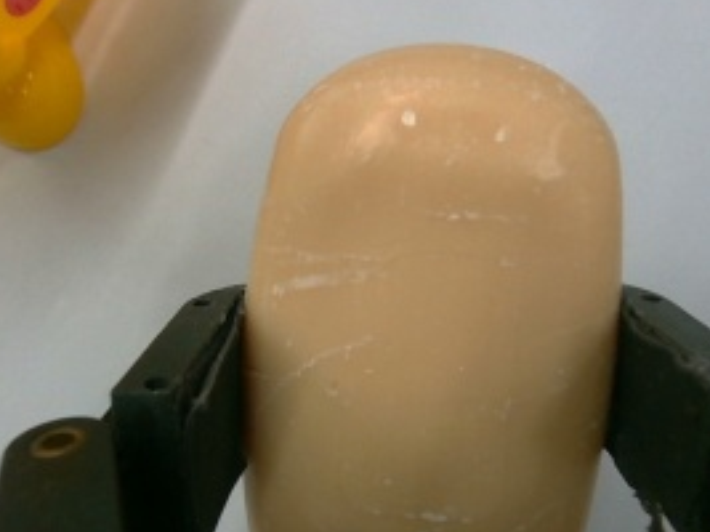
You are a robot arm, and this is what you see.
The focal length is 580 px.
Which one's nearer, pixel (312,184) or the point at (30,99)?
pixel (312,184)
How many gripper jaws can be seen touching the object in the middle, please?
Two
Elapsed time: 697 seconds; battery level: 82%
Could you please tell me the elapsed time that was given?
697 seconds
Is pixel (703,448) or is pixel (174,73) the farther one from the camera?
pixel (174,73)
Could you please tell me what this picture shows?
A smooth, tan, rounded object with light scratches is held by a dark gripper above a pale surface.
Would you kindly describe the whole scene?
Dark gripper jaws are holding a shiny, tan object with rounded corners and pale scuff marks. Behind it is a plain whitish surface with soft shadows. Part of a glossy yellow item with a reddish spot is visible in the top left corner.
